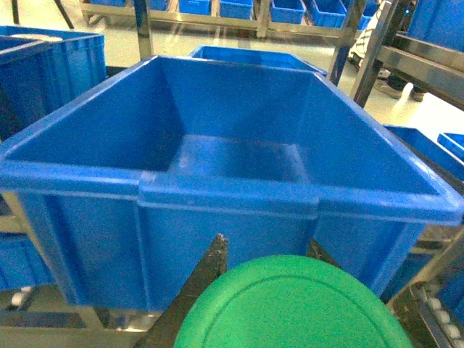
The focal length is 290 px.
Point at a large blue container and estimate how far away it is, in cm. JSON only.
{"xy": [243, 159], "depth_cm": 60.8}
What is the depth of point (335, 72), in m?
0.993
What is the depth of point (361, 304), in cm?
6.5
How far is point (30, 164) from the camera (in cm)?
20.0
